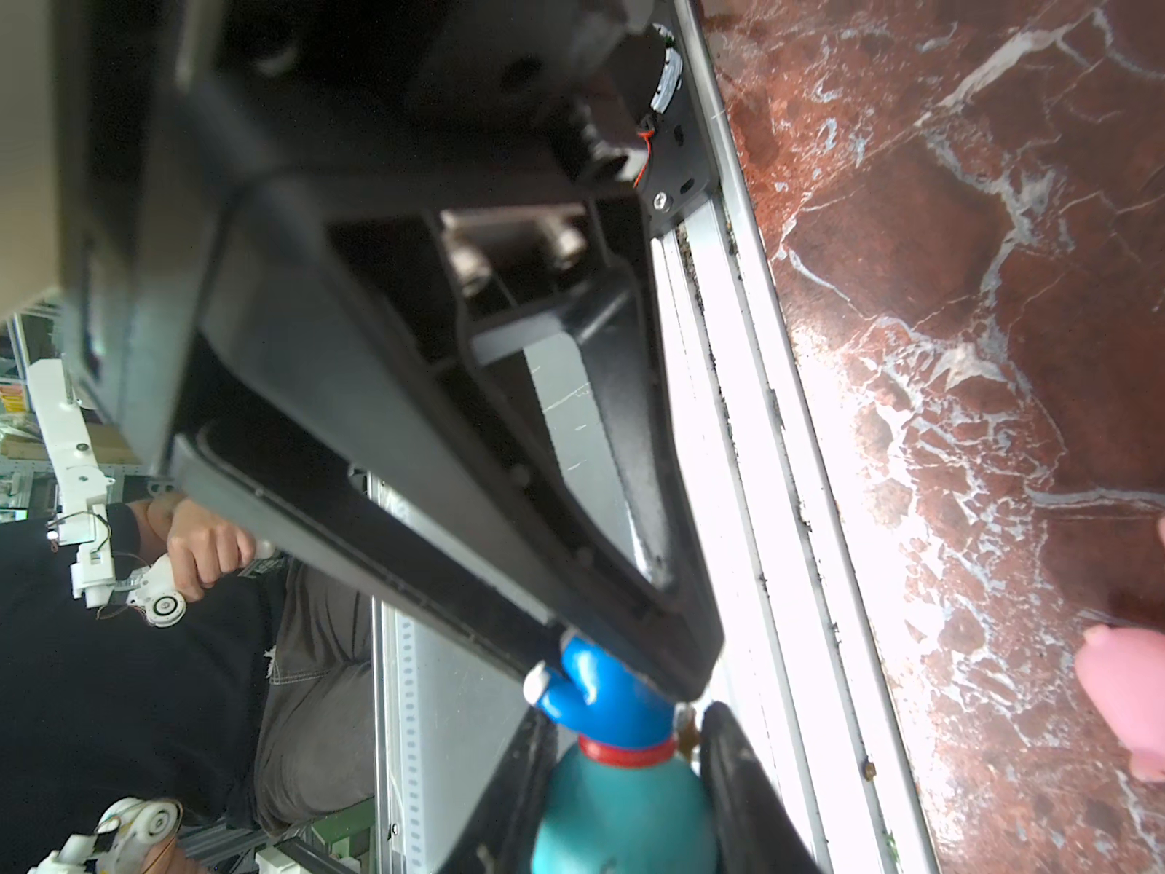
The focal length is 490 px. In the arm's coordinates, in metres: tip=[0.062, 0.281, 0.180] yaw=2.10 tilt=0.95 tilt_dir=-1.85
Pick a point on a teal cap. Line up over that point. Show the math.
Teal cap: pixel (622, 809)
Going straight down, the gripper lands at: (890, 610)
Gap right in the image ~ 0.015 m (measured parallel to the ground, though from here the point appears left of the landing spot)
Gap up in the image ~ -0.004 m
Image right, in the arm's axes = (cos(yaw), sin(yaw)) = (cos(2.10), sin(2.10)) = (-0.505, 0.863)
Image up, in the arm's axes = (-sin(yaw), cos(yaw)) = (-0.863, -0.505)
Move = gap right * image right + gap up * image up = 0.015 * (-0.505, 0.863) + (-0.004) * (-0.863, -0.505) = (-0.004, 0.015) m
New position = tip + move = (0.062, 0.281) + (-0.004, 0.015) = (0.058, 0.296) m
Distance to move = sqrt((-0.004)**2 + 0.015**2) = 0.016 m
Lined up before moving (within 0.02 m)? 0.016 < 0.02, so yes
